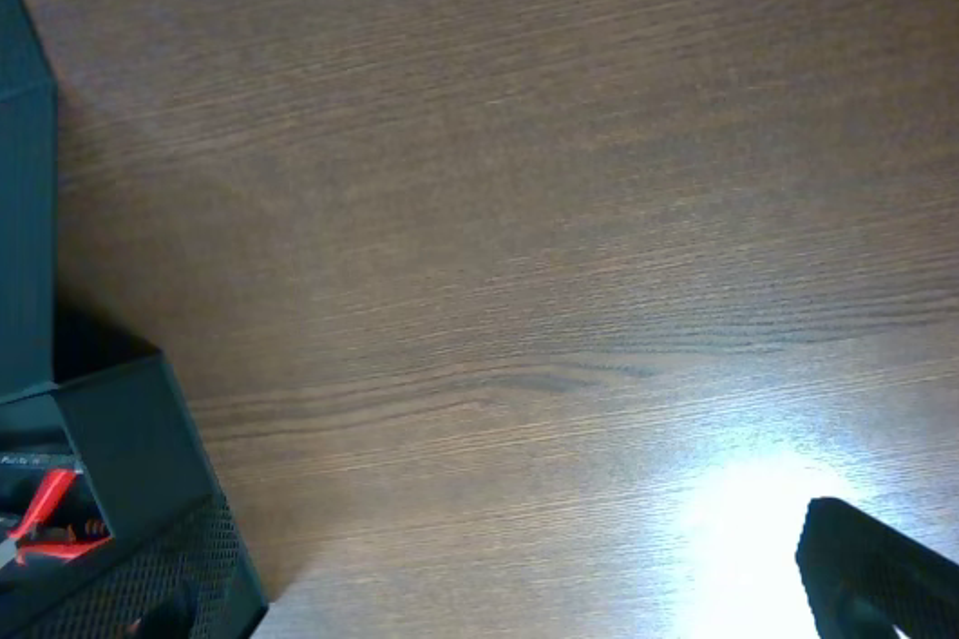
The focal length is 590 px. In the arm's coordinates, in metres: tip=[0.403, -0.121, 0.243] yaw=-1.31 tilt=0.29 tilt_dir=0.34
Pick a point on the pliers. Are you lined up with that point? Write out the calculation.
Pliers: pixel (28, 542)
Spot straight below the gripper: (528, 310)
Error right in the image ≈ -0.303 m
Error up in the image ≈ -0.140 m
Image right, in the arm's axes = (cos(yaw), sin(yaw)) = (cos(-1.31), sin(-1.31)) = (0.258, -0.966)
Image up, in the arm's axes = (-sin(yaw), cos(yaw)) = (0.966, 0.258)
Move = error right * image right + error up * image up = -0.303 * (0.258, -0.966) + (-0.140) * (0.966, 0.258) = (-0.213, 0.257) m
New position = tip + move = (0.403, -0.121) + (-0.213, 0.257) = (0.190, 0.136) m
Length of the move = sqrt((-0.213)^2 + 0.257^2) = 0.334 m
Lined up (within 0.02 m)? 0.334 >= 0.02, so no
